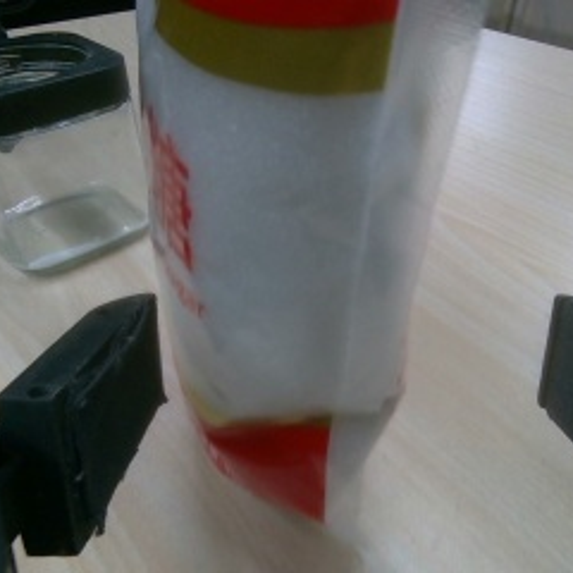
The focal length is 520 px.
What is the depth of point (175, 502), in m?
0.16
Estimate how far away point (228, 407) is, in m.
0.11
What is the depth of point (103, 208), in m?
0.26
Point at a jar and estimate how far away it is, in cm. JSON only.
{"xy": [22, 96], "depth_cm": 18.8}
